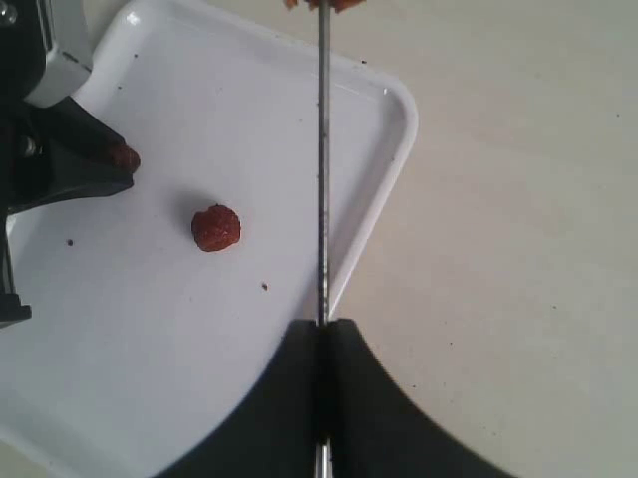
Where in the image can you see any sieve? I'd need a view that shows the sieve, and this one doesn't.
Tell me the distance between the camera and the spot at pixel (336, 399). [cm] Close to 8.2 centimetres.
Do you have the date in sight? yes
